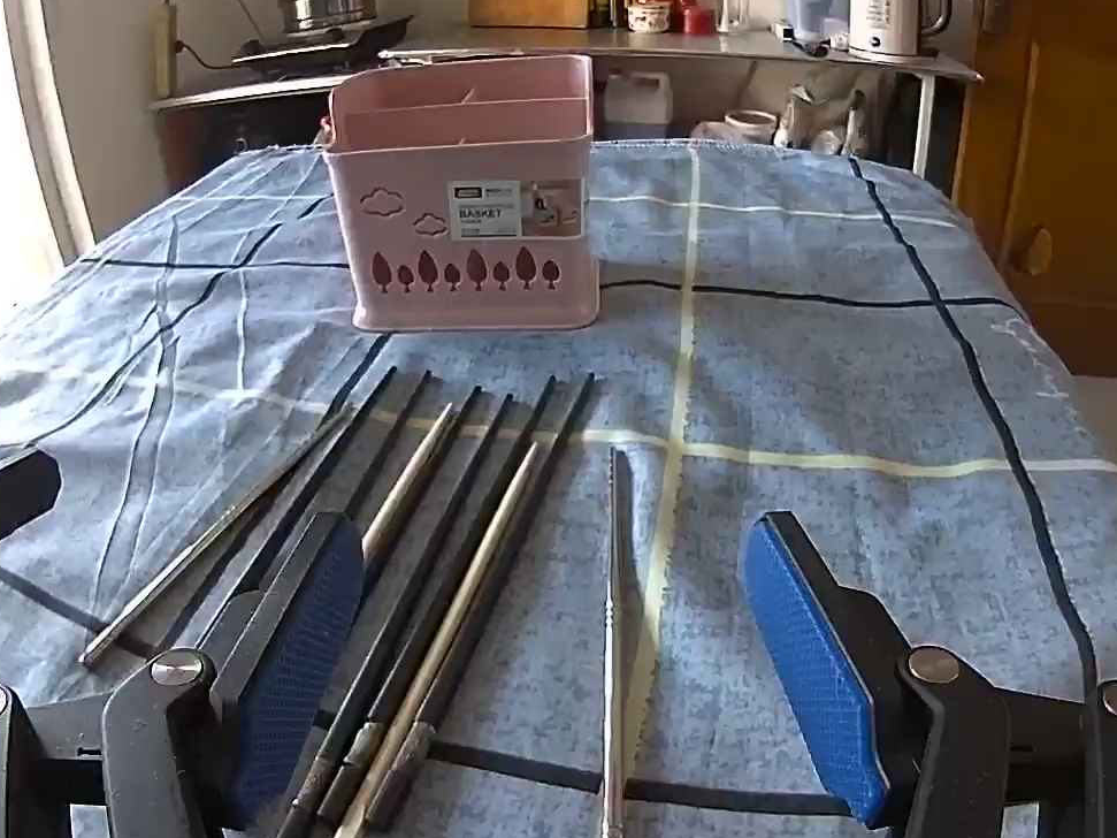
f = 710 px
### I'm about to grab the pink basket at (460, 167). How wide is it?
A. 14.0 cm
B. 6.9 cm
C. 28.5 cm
A

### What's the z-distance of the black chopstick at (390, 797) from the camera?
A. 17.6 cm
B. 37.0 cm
A

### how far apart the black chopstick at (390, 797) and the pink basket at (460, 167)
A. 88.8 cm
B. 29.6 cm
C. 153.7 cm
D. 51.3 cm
B

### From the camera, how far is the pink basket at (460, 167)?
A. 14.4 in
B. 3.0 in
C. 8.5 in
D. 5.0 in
A

